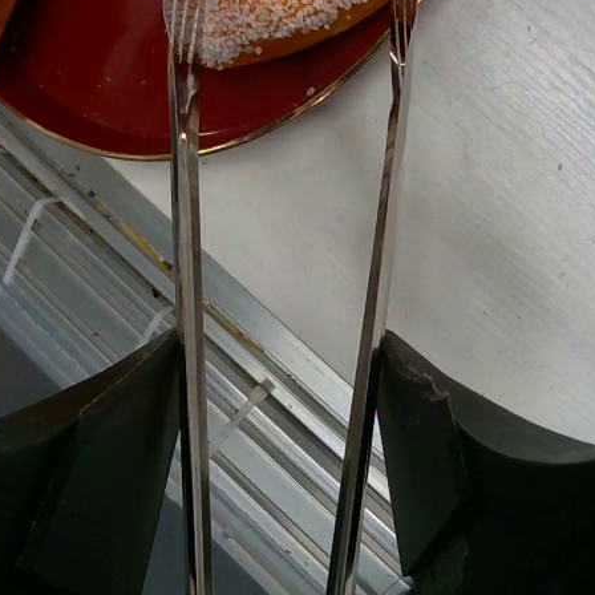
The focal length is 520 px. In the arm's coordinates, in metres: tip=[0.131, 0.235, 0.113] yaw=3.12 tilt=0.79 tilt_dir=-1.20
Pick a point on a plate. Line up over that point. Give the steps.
Plate: at (77, 67)
Spot straight below the gripper: (367, 284)
Gap right in the image ≈ -0.153 m
Gap up in the image ≈ 0.106 m
Image right, in the arm's axes = (cos(yaw), sin(yaw)) = (cos(3.12), sin(3.12)) = (-1.000, 0.022)
Image up, in the arm's axes = (-sin(yaw), cos(yaw)) = (-0.022, -1.000)
Move = gap right × image right + gap up × image up = -0.153 × (-1.000, 0.022) + 0.106 × (-0.022, -1.000) = (0.151, -0.109) m
New position = tip + move = (0.131, 0.235) + (0.151, -0.109) = (0.282, 0.126) m
Length of the move = √(0.151² + (-0.109)²) = 0.186 m
Lined up before moving (within 0.02 m)? 0.186 ≥ 0.02, so no
